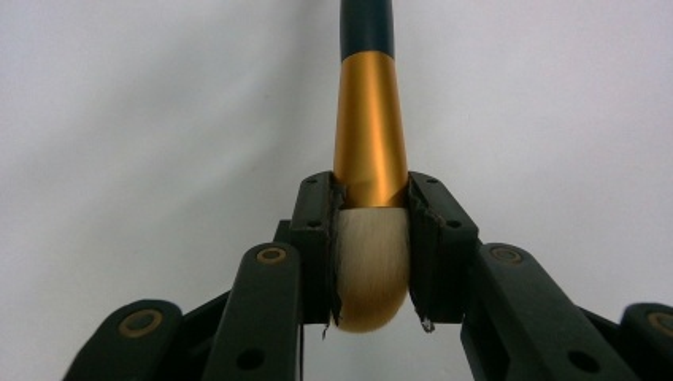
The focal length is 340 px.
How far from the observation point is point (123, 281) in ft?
0.54

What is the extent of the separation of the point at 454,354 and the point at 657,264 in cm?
10.9

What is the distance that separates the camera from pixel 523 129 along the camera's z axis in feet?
0.53

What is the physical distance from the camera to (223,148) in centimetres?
15.9

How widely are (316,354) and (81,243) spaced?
0.12m

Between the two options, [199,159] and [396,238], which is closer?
[396,238]

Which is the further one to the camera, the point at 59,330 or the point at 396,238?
the point at 59,330

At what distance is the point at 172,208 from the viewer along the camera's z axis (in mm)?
161

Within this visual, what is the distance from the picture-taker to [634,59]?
0.16 metres

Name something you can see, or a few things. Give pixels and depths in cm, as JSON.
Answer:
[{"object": "brush", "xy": [370, 238], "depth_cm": 7.7}]

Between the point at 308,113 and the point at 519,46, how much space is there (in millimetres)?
102

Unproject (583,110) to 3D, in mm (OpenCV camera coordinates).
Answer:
(117, -38, 160)

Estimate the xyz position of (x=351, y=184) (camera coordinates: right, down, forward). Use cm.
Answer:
(0.4, -0.1, 8.3)

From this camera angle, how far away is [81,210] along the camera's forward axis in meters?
0.16

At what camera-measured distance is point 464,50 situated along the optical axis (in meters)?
0.16

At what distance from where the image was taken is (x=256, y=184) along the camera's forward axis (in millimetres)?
161

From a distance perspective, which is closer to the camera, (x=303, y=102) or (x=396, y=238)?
(x=396, y=238)

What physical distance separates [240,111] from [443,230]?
0.396 ft
